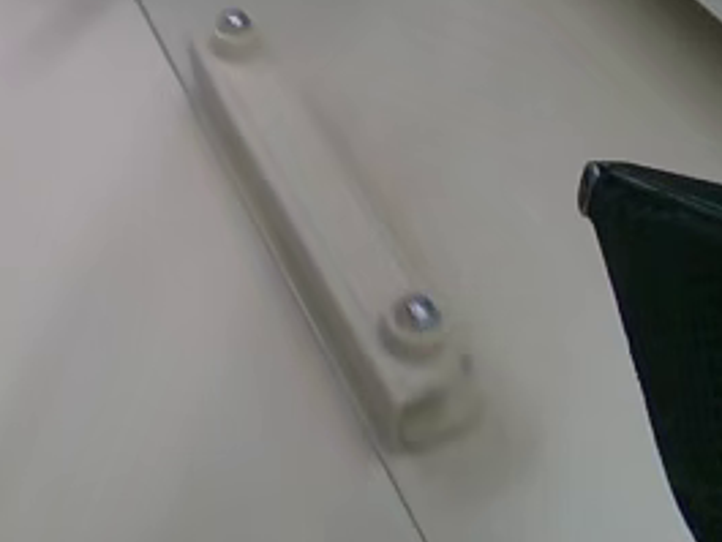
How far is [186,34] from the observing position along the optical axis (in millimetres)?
319

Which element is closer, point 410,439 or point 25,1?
point 410,439

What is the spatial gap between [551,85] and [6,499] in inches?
7.08

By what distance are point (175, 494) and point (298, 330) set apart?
0.049 metres

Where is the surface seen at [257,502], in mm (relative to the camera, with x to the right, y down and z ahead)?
(-22, 48, 233)

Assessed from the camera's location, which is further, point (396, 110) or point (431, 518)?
point (396, 110)

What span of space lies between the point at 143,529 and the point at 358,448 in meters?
0.049

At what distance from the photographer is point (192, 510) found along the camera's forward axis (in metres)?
0.231

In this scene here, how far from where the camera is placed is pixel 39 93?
12.04 inches

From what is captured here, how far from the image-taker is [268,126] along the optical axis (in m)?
0.269

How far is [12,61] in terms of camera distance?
0.314m

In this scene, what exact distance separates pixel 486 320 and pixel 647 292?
0.161 m

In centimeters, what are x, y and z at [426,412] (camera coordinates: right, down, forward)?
(1.3, 2.9, 23.5)

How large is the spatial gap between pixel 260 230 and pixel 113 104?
6.5cm

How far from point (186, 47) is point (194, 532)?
15.0 cm

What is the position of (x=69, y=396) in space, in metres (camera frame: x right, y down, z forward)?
(-0.067, 0.029, 0.247)

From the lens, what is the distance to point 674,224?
0.093 m

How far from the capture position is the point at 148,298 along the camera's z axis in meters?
0.263

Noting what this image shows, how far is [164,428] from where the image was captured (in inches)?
9.55

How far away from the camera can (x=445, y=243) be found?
10.72 inches
